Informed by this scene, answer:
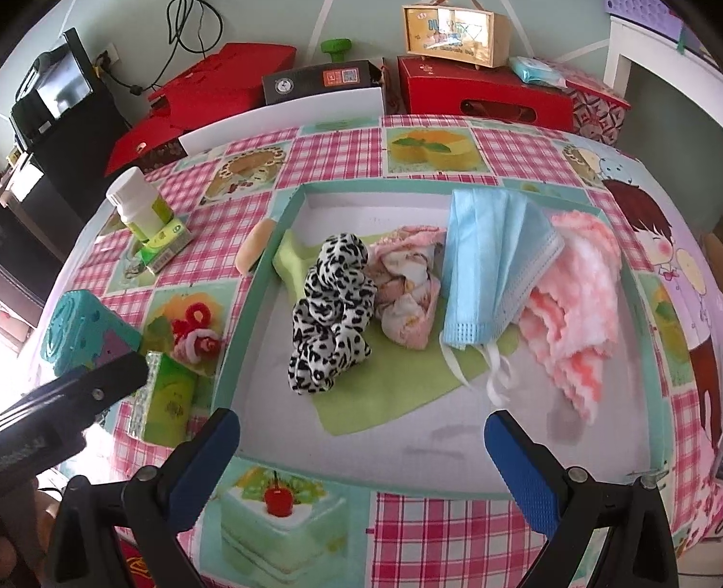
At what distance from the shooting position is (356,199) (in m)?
0.264

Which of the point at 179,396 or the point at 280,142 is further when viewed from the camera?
the point at 280,142

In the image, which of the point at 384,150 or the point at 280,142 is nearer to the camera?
the point at 384,150

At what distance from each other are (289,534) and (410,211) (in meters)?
0.266

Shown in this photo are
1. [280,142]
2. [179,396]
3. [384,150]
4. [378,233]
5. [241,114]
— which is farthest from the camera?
[241,114]

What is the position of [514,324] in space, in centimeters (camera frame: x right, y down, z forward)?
(10.3, 1.9, 18.0)

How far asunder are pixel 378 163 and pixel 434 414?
267 millimetres

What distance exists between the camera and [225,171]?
36.7 centimetres

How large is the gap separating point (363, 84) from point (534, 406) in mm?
498

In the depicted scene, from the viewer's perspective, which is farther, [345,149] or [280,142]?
[280,142]

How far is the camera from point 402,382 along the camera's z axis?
172 mm

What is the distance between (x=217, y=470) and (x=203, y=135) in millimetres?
591

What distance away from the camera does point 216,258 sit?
0.268 meters

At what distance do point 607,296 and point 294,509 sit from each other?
22.2 cm

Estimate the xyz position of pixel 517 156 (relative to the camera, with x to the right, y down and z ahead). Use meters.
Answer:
(0.192, -0.176, 0.302)

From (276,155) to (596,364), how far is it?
1.356 ft

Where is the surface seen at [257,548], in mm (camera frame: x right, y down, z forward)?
(-65, 155, 123)

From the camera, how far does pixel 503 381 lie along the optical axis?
16.4 centimetres

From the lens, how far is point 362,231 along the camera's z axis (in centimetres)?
25.0

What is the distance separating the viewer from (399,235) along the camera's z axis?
0.688ft

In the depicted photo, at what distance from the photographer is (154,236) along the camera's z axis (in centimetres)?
28.5

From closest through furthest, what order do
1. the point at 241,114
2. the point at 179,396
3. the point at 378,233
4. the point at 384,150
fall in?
1. the point at 179,396
2. the point at 378,233
3. the point at 384,150
4. the point at 241,114

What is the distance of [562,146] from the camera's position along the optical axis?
31.5cm
